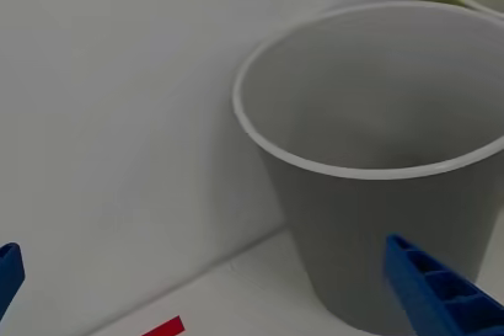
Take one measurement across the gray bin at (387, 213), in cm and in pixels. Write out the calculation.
Actual size ≈ 28.6 cm
Edges: (368, 6), (368, 331)
Apparent size = 331 - 6 = 325 px
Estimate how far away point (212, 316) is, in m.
0.48
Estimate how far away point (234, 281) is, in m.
0.51
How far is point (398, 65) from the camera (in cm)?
43.2
